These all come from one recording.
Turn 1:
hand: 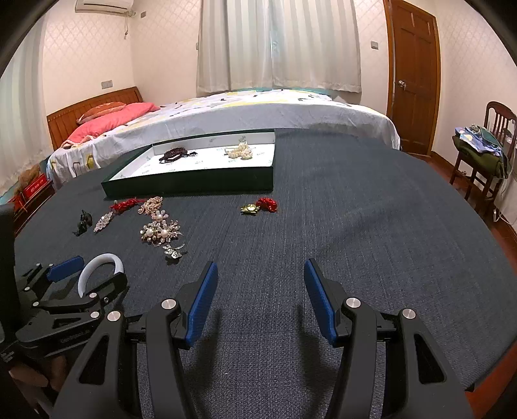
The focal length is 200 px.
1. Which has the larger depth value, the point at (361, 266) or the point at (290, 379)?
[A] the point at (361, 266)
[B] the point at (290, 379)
[A]
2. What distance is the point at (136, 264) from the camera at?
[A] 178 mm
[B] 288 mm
[A]
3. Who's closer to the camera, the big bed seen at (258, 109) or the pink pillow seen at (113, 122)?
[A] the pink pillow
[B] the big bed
[B]
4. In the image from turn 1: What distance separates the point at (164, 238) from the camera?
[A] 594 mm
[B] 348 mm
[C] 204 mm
[C]
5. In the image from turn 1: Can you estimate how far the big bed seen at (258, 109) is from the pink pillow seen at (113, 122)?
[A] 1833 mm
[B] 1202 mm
[B]
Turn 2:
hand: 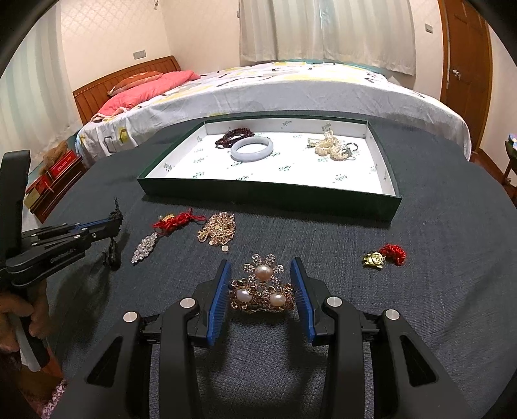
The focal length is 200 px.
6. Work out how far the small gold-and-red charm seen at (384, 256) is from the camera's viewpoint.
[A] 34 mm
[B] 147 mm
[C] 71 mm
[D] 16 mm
[B]
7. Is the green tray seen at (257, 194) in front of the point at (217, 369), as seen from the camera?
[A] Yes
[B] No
[B]
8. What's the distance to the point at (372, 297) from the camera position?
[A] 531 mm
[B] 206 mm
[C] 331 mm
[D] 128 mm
[D]
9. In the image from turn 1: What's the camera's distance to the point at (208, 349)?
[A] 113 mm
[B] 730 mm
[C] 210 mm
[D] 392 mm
[A]
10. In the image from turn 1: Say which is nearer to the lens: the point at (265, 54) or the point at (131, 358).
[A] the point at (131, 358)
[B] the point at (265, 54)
[A]
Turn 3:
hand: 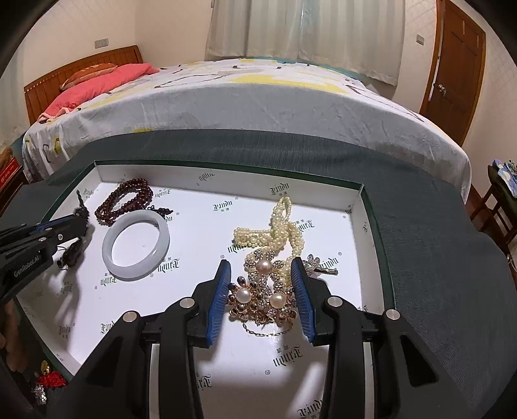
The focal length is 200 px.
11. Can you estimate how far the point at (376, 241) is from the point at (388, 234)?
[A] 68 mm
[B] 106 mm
[A]
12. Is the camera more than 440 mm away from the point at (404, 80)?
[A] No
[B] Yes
[B]
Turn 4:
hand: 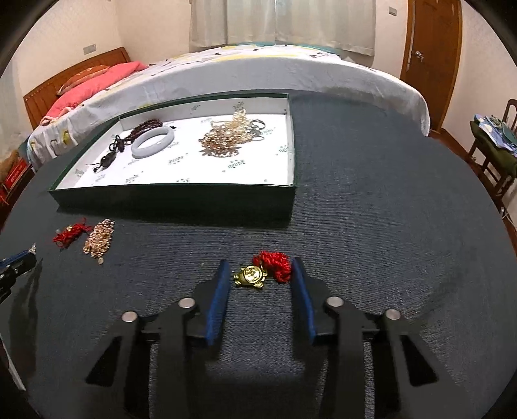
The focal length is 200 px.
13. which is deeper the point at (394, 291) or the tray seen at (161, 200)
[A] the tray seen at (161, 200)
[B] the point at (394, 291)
[A]
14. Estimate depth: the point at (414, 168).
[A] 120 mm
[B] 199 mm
[B]
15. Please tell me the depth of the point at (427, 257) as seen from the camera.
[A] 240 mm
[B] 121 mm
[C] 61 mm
[B]
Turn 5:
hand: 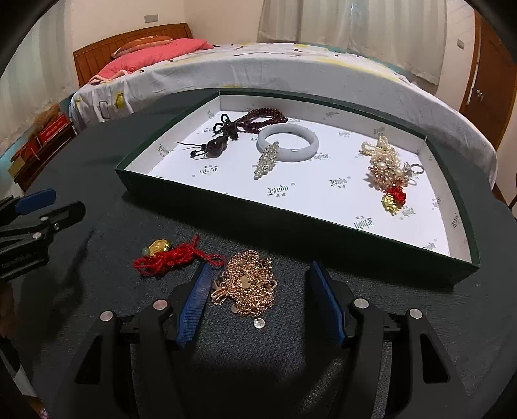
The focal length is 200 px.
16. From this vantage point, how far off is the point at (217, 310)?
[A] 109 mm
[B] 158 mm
[A]
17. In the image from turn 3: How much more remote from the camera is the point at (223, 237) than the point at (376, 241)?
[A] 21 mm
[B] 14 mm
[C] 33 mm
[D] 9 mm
[C]
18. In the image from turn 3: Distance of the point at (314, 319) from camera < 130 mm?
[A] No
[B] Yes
[B]
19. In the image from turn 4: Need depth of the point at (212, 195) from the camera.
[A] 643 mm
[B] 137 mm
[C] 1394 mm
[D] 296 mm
[B]
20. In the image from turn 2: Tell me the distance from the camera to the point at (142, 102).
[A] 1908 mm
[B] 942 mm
[B]
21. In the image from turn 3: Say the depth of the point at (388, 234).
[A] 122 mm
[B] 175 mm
[B]
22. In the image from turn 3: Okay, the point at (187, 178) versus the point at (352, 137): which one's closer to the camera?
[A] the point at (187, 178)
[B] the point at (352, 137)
[A]
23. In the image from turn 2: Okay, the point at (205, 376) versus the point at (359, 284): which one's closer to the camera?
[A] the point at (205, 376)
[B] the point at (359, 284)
[A]
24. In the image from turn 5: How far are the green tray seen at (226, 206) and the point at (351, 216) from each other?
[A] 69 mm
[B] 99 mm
[B]
